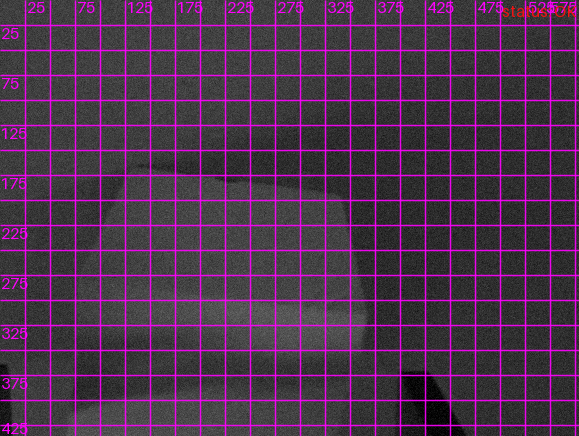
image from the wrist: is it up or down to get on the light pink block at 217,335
Up
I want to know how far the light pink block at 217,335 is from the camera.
0.14 m
